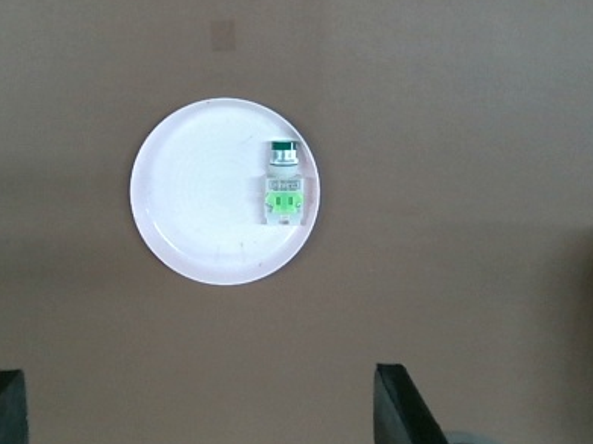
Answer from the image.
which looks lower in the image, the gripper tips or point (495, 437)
point (495, 437)

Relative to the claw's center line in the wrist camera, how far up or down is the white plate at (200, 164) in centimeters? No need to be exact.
2 cm up

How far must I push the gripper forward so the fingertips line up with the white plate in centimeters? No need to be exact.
42 cm

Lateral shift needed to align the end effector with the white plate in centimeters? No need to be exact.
3 cm to the left

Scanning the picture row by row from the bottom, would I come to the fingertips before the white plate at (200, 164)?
yes

